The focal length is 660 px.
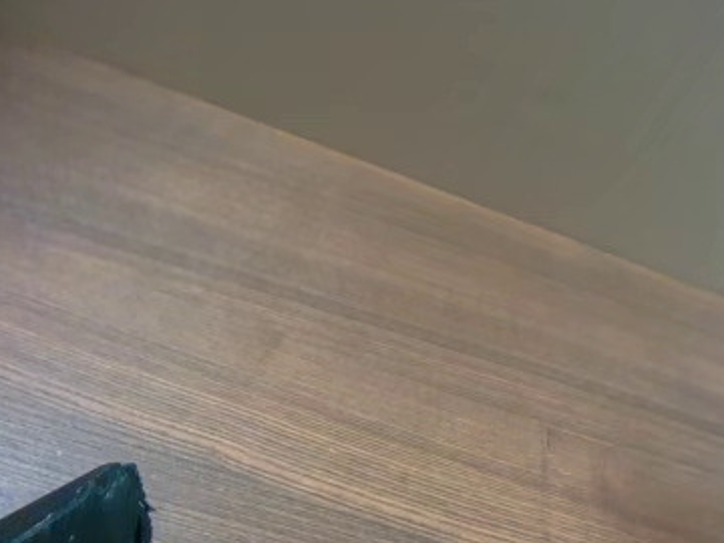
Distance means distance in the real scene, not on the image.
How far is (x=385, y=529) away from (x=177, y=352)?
14.0 cm

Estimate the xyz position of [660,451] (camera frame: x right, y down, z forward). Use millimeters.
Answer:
(186, 113, 385)

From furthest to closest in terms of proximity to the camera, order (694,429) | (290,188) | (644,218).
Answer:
(644,218)
(290,188)
(694,429)

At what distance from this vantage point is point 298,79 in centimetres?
60.3

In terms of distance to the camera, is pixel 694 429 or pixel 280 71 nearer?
pixel 694 429

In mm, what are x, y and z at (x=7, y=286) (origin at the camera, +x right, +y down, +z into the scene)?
(-178, 8, 361)

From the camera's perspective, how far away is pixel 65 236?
0.410 m

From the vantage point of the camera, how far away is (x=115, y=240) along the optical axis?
41.9 centimetres

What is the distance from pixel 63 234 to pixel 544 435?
30.5 cm

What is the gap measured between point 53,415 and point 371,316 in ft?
0.610

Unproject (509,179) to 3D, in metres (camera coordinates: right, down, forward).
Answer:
(0.140, -0.086, 0.602)

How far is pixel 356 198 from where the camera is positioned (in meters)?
0.557

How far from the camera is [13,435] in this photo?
28.9 cm

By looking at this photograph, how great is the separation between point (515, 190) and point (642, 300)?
0.511 feet

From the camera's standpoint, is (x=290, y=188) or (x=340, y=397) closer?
(x=340, y=397)

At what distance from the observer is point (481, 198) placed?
0.618 m

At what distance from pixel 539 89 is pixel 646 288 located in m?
0.206

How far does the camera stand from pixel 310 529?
11.20 inches

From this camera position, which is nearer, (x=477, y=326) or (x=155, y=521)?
(x=155, y=521)

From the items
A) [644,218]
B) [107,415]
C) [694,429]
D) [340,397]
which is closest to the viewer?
[107,415]

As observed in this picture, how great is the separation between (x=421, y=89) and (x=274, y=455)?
1.232 ft

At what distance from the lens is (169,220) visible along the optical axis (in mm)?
453

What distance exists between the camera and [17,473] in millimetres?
276
